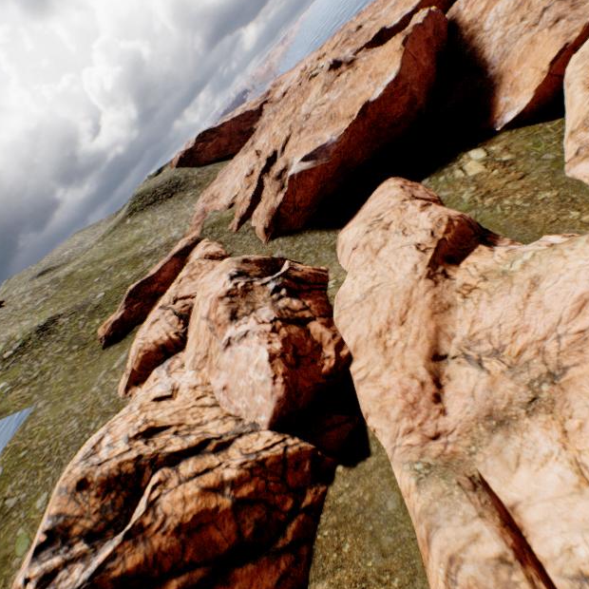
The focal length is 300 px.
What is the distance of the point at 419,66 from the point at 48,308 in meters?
60.4

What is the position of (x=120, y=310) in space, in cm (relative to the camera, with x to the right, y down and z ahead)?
(-2051, 183, 3585)

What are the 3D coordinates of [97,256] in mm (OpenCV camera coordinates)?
(-36964, -7248, 57154)

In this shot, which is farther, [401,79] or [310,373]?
[401,79]

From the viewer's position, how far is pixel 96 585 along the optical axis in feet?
36.9

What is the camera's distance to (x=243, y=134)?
71147 millimetres

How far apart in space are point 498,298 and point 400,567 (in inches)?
511

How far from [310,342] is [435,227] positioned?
1136 cm

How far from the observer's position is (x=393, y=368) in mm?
16593

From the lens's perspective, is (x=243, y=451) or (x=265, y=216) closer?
(x=243, y=451)

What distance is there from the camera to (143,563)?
1190 centimetres

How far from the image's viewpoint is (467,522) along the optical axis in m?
10.8

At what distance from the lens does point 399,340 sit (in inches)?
681

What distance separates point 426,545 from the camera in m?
11.7

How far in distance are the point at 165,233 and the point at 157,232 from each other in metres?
3.92

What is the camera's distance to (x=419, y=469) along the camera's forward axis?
13.4m

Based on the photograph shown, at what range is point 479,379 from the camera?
14378 millimetres

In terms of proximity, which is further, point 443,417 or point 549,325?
point 443,417

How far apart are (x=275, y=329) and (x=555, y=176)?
961 inches

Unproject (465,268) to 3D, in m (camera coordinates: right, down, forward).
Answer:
(10.52, -1.61, 18.60)

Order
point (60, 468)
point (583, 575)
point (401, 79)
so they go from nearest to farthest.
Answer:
point (583, 575) < point (60, 468) < point (401, 79)

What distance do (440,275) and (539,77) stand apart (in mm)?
24348

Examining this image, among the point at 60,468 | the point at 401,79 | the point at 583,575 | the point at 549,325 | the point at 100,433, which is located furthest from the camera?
the point at 401,79
